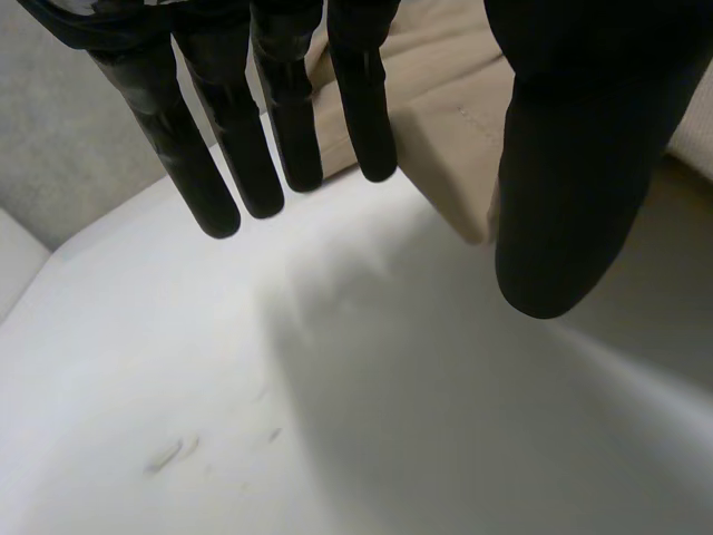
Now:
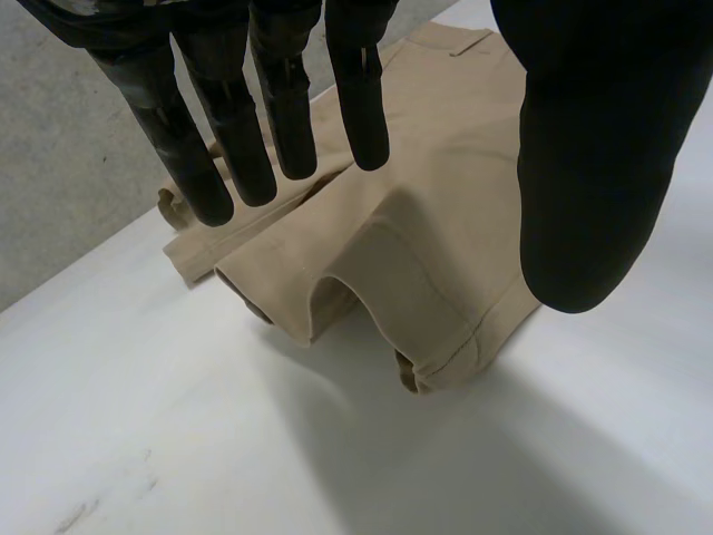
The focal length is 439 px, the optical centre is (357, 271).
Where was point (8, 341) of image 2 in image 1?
[104, 245]
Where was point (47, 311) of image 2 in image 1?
[142, 218]
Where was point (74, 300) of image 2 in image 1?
[169, 208]
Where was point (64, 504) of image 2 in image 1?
[157, 433]
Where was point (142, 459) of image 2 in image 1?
[256, 396]
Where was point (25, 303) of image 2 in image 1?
[121, 211]
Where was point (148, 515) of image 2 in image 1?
[271, 478]
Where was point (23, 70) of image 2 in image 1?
out of view
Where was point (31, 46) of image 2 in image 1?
out of view
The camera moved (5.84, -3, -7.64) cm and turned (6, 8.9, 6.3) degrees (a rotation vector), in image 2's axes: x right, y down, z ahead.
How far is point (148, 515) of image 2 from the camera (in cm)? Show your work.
In image 1: (271, 478)
Lens distortion: small
Without the rotation = (271, 478) rotated by (-6, -8.9, -6.3) degrees = (219, 561)
Parallax in x = 219 - 148 = 71 px
Pixels from centre = 219 - 357 = -138 px
Depth = (focal length * move right - pixels from centre * move ahead) / parallax = (439 * 5.84 - (-138) * (-7.64)) / 71 = (2563.76 - 1054.32) / 71 = 1509.44 / 71 = 21.3 cm
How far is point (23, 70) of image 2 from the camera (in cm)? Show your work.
In image 1: out of view, so can't triangulate
Estimated depth: about 59.7 cm
